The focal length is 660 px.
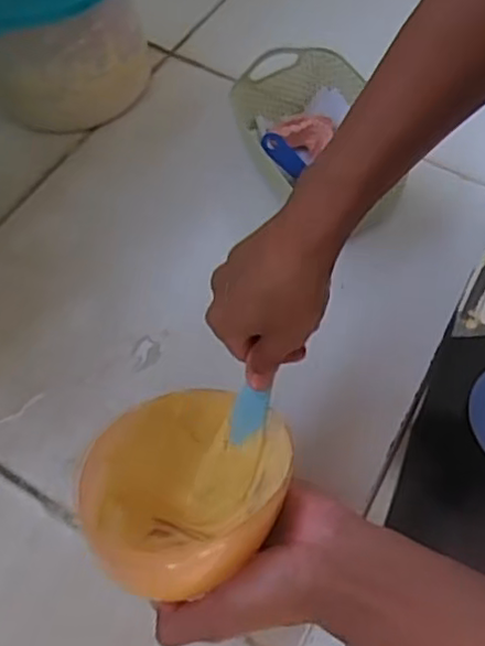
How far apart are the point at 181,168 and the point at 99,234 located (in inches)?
3.61

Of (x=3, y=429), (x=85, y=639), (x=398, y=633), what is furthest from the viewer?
(x=3, y=429)

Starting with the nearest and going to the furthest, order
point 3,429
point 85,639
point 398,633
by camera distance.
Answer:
point 398,633, point 85,639, point 3,429

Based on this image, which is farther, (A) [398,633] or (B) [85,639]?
(B) [85,639]

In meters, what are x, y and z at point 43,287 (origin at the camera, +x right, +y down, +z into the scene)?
(-0.163, -0.037, 0.604)

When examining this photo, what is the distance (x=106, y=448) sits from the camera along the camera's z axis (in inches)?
16.83

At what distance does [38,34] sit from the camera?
53.8cm

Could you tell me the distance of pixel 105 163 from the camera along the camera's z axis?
637mm

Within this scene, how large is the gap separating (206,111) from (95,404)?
286 mm

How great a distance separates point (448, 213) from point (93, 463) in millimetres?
352

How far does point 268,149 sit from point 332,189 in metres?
0.25

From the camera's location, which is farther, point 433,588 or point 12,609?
point 12,609

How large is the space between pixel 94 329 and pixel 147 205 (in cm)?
11.4

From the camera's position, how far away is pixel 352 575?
1.283 ft

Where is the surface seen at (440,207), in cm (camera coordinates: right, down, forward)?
(18.0, -10.4, 58.1)

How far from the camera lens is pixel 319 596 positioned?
0.39 metres

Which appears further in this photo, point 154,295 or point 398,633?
point 154,295

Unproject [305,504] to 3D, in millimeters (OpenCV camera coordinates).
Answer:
(40, 100, 420)

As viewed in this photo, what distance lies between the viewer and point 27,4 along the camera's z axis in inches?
20.93

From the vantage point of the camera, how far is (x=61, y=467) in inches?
21.64

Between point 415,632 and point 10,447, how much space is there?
32.6 cm

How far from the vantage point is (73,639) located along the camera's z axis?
499 mm

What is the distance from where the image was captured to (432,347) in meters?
0.54
